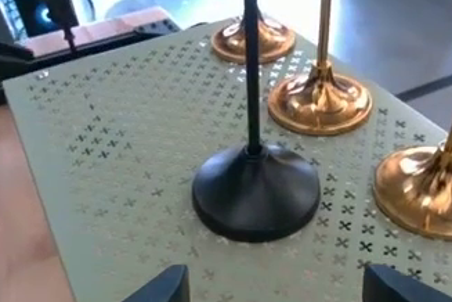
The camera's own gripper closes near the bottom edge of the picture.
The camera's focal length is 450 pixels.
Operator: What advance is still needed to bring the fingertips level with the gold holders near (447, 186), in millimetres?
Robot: 117 millimetres.
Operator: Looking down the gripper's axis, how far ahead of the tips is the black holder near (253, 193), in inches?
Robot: It's 4.4 inches.
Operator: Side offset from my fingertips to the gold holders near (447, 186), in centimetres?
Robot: It comes to 9.0 centimetres to the right.
